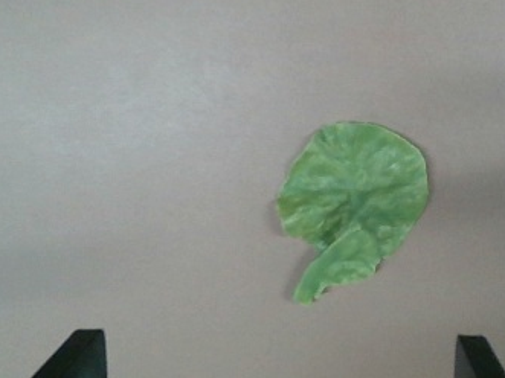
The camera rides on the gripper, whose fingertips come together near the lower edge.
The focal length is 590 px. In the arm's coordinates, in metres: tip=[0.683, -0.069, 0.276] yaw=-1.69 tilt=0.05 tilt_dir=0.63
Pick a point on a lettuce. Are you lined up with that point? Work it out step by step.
Lettuce: pixel (353, 201)
Where the gripper would land: (319, 205)
Gap right in the picture ≈ 0.025 m
Gap up in the picture ≈ 0.003 m
Picture right, in the arm's axes = (cos(yaw), sin(yaw)) = (cos(-1.69), sin(-1.69)) = (-0.119, -0.993)
Picture up, in the arm's axes = (-sin(yaw), cos(yaw)) = (0.993, -0.119)
Move = gap right × picture right + gap up × picture up = 0.025 × (-0.119, -0.993) + 0.003 × (0.993, -0.119) = (0.000, -0.025) m
Target = tip + move = (0.683, -0.069) + (0.000, -0.025) = (0.683, -0.094) m
Distance to move = √(0.000² + (-0.025)²) = 0.025 m
Lined up (within 0.02 m)? 0.025 ≥ 0.02, so no
